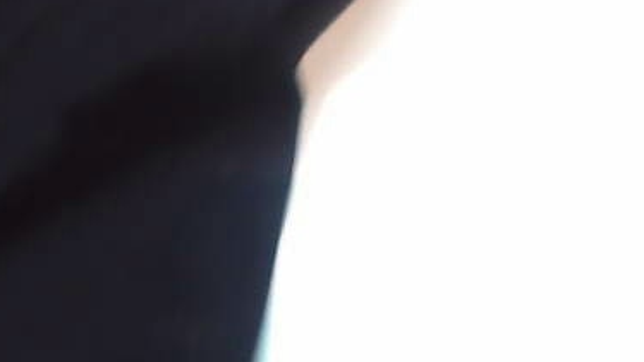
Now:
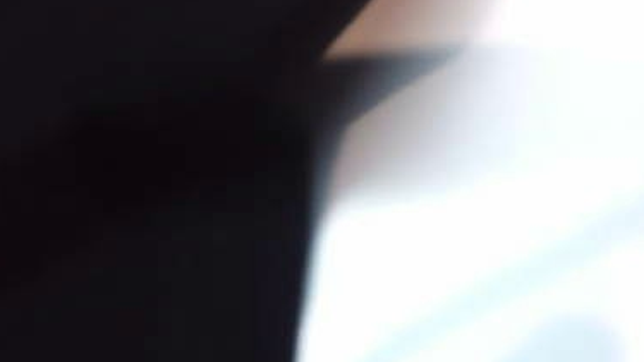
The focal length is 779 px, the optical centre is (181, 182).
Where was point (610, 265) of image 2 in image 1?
[478, 201]
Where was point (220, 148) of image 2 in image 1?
[221, 130]
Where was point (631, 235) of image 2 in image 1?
[491, 182]
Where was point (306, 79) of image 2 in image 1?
[285, 83]
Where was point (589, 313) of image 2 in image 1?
[463, 233]
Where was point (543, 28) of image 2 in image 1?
[444, 50]
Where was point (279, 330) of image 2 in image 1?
[256, 257]
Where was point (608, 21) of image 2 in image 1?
[484, 46]
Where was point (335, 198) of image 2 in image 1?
[301, 164]
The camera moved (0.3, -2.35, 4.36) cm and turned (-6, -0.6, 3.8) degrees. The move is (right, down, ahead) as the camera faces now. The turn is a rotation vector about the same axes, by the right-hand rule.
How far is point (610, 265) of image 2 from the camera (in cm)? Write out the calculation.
Match in image 1: (478, 201)
Lens distortion: small
With the camera's turn undone = (478, 201) rotated by (6, 0.6, -3.8) degrees = (487, 99)
Disparity in y = 99 - 265 = -166 px
Pixels from centre = 99 - 182 = -83 px
Depth = (focal length × move down - pixels from centre × move ahead) / disparity = (779 × (-2.35) - (-83) × 4.36) / (-166) = (-1830.65 - (-361.88)) / (-166) = -1468.77 / (-166) = 8.8 cm
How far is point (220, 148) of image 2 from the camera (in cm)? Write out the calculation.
Match in image 1: (221, 130)
Lens distortion: small
With the camera's turn undone = (221, 130) rotated by (6, 0.6, -3.8) degrees = (223, 44)
Disparity in y = 44 - 148 = -104 px
Pixels from centre = 44 - 182 = -138 px
Depth = (focal length × move down - pixels from centre × move ahead) / disparity = (779 × (-2.35) - (-138) × 4.36) / (-104) = (-1830.65 - (-601.68)) / (-104) = -1228.97 / (-104) = 11.8 cm
